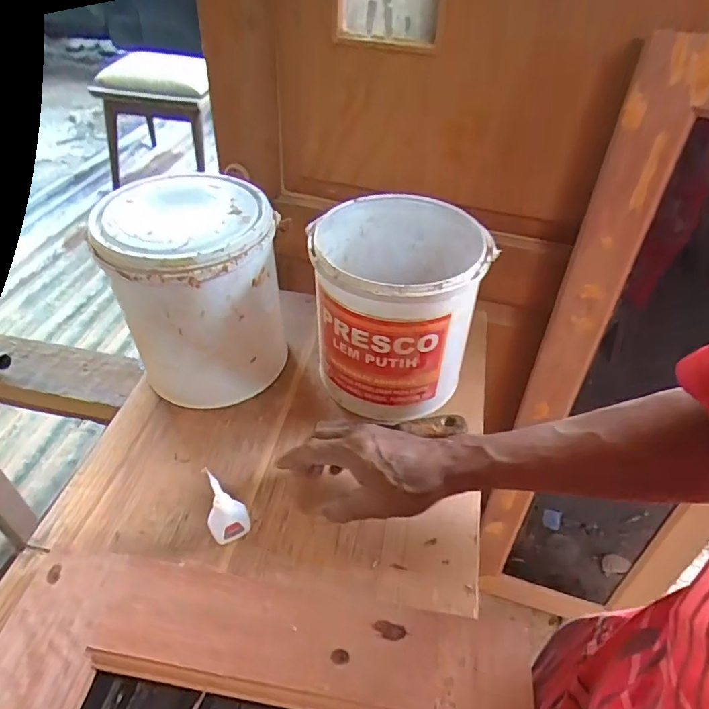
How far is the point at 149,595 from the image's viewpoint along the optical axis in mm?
404

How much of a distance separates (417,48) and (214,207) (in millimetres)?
423

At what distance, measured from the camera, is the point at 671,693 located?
0.908ft

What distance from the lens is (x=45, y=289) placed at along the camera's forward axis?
182.0 cm

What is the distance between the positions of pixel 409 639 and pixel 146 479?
11.92 inches

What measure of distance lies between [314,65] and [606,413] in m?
0.677

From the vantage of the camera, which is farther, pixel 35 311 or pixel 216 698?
pixel 35 311

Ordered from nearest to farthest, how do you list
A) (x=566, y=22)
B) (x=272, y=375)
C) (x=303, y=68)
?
(x=566, y=22), (x=272, y=375), (x=303, y=68)

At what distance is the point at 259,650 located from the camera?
1.227ft

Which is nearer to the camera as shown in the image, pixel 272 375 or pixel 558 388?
pixel 272 375

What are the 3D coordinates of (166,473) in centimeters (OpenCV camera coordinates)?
(-19.6, 12.4, 52.4)

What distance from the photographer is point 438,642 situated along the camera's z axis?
0.383 metres

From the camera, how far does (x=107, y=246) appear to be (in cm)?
46.3

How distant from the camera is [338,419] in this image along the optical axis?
0.575 metres

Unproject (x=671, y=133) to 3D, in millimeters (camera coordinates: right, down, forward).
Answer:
(402, -280, 634)

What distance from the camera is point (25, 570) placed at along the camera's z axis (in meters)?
0.457

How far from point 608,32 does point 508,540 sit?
1049 millimetres

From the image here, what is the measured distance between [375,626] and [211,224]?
1.263ft

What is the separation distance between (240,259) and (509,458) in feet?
0.992

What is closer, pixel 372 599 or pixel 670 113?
pixel 372 599

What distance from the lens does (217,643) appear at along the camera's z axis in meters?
0.378

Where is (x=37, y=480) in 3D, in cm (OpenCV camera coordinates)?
(-79.2, 31.4, 125.0)

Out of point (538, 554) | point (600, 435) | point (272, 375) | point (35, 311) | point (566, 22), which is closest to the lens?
point (600, 435)
